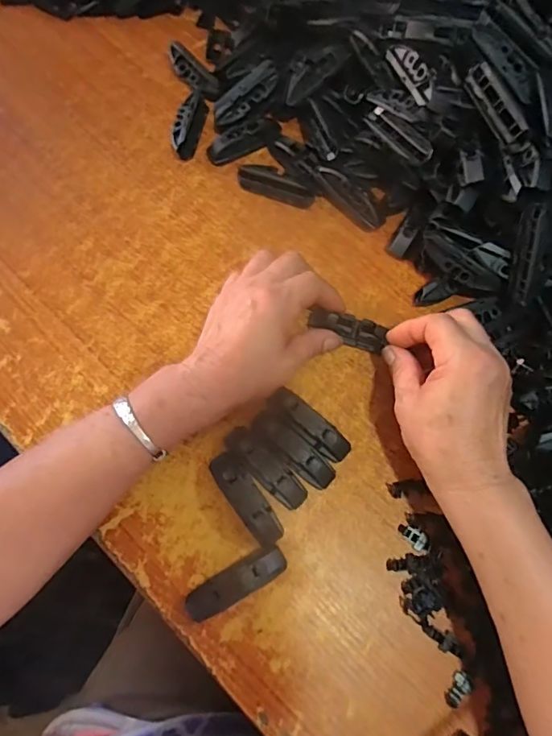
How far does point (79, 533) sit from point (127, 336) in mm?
162

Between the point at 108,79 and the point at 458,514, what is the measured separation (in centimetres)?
50.3

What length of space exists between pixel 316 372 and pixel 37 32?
1.495 ft

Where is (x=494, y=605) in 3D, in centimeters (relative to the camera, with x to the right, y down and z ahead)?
(12.3, 13.4, 27.7)

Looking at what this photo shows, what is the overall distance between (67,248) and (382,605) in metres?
0.382

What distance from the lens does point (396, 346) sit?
0.363m

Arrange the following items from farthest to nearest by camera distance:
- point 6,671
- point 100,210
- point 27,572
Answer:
point 6,671 → point 100,210 → point 27,572

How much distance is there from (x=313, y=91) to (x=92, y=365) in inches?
12.26

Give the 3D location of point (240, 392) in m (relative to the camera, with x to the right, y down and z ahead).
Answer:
(-0.024, 0.017, 0.341)

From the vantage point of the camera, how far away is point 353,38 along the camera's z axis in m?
0.424

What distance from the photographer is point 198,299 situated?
419 mm

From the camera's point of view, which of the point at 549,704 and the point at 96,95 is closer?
the point at 549,704

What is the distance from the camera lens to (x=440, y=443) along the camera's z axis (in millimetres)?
301

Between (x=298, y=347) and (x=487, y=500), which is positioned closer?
(x=487, y=500)

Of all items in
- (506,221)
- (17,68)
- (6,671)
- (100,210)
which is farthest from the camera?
(6,671)

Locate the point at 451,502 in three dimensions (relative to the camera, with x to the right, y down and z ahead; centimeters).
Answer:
(10.6, 8.2, 29.8)

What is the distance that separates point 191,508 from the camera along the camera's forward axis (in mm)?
364

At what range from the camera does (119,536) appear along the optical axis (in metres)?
0.357

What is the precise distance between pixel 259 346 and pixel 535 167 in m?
0.236

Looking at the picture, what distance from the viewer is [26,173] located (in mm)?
448

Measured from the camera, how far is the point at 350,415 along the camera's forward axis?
0.389m

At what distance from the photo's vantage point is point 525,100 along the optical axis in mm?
364
